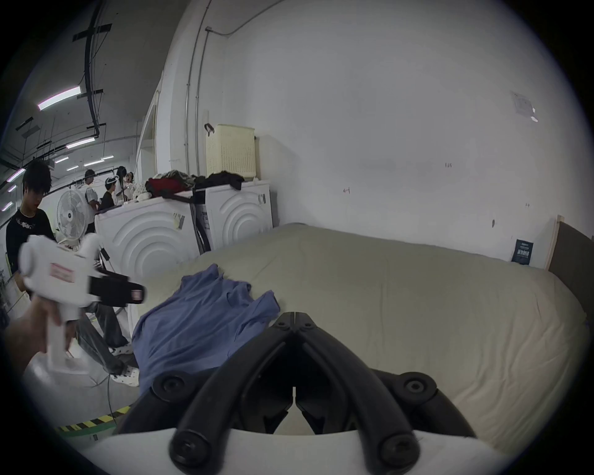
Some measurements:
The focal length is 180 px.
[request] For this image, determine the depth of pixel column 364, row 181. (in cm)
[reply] 101.6 cm
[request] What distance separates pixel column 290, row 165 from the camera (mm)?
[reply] 1317 mm
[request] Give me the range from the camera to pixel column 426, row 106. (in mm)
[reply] 625 mm
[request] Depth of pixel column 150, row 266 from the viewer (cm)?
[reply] 69.8 cm
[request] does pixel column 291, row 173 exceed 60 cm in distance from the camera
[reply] Yep
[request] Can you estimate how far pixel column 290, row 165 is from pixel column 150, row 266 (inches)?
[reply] 46.6 in
